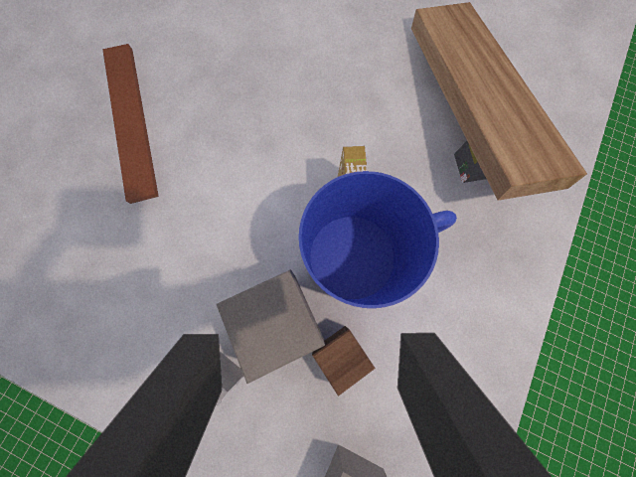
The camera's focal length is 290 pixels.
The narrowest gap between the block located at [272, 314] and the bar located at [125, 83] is 0.124 m.
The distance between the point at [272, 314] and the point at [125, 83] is 0.274 m.
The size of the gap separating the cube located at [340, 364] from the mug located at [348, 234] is 0.019 m.
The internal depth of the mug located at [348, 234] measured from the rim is 0.082 m.
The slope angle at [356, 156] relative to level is 0°.
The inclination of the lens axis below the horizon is 78°.
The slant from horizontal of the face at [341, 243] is 0°.
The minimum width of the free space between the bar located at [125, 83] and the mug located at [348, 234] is 0.147 m.
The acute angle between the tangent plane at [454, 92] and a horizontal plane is 89°.
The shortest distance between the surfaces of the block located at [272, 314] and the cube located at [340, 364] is 0.003 m.
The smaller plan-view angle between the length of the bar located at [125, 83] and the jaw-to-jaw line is 74°.
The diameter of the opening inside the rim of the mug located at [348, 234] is 0.082 m.
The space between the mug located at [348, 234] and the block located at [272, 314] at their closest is 0.011 m.
